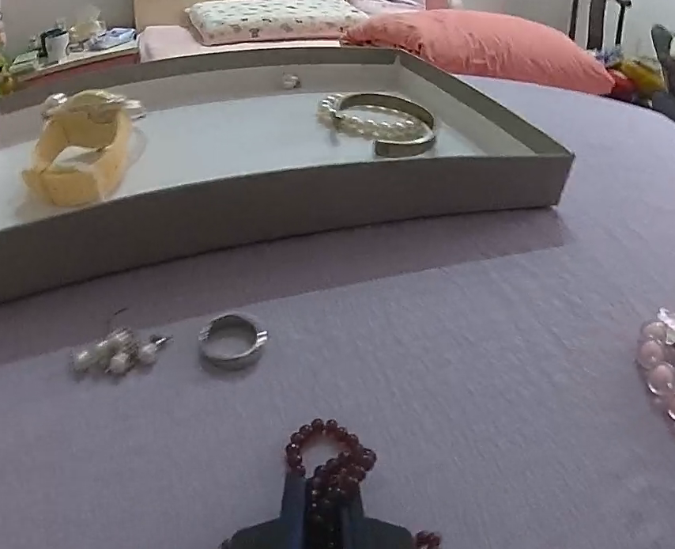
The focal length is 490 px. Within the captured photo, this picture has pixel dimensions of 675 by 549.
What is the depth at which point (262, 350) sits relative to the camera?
16.1cm

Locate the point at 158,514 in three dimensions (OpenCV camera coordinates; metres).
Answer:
(-0.049, 0.063, 0.112)

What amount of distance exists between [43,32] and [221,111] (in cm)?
200.3

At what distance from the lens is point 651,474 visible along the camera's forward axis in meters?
0.135

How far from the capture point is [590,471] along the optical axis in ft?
0.443

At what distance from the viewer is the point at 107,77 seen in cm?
31.2

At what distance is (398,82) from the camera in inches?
15.32

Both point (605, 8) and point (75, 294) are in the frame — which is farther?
point (605, 8)

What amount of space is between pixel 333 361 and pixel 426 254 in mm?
77

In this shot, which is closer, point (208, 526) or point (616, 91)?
point (208, 526)

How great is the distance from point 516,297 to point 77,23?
218.4 cm

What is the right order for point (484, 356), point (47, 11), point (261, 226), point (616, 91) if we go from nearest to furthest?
point (484, 356)
point (261, 226)
point (47, 11)
point (616, 91)

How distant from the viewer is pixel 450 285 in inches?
7.85

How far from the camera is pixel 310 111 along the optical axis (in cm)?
33.0

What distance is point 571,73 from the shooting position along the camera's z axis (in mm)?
1253

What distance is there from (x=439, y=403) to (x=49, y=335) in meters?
0.142

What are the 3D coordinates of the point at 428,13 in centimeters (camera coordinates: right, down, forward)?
(27.9, -82.0, 133.1)

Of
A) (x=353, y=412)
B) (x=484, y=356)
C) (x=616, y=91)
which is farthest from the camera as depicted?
(x=616, y=91)

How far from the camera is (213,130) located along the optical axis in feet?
0.976

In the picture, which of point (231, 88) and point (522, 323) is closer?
point (522, 323)

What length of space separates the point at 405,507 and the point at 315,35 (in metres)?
1.886

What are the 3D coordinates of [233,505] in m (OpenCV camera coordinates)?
(-0.028, 0.061, 0.117)

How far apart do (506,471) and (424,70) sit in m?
0.325
